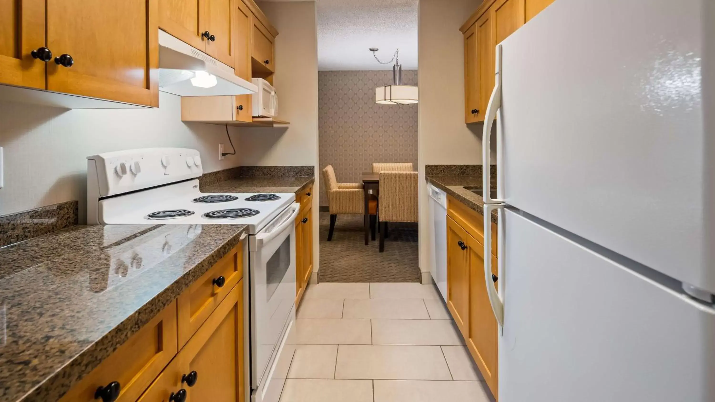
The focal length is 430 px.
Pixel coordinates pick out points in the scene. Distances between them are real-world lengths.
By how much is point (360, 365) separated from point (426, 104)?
2059 mm

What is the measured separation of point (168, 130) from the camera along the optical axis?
2229 mm

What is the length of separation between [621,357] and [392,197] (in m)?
3.89

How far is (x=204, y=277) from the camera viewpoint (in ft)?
3.50

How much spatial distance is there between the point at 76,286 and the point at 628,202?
925 millimetres

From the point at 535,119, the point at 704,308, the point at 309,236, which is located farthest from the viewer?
the point at 309,236

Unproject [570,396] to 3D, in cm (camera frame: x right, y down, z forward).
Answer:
(40, 37, 82)

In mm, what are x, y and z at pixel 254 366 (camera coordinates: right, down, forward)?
(-345, 555, 1445)

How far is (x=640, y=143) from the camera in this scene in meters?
0.57

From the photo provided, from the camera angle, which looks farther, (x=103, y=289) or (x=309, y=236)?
(x=309, y=236)

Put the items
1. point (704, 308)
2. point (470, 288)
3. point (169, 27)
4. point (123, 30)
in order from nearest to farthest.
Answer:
point (704, 308) < point (123, 30) < point (169, 27) < point (470, 288)

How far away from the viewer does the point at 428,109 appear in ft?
11.1

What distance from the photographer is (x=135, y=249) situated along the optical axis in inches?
42.8

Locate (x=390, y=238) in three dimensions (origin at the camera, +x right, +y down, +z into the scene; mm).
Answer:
(397, 455, 5191)

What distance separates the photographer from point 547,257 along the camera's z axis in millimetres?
912

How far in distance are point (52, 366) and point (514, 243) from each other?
3.23ft

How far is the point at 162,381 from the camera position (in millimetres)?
839

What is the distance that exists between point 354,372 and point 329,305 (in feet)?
2.98

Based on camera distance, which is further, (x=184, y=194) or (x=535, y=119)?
(x=184, y=194)

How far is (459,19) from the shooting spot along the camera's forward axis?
3.32 metres

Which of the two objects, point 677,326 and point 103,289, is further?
point 103,289

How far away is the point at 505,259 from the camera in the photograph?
3.94 feet

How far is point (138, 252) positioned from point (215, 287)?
21 centimetres
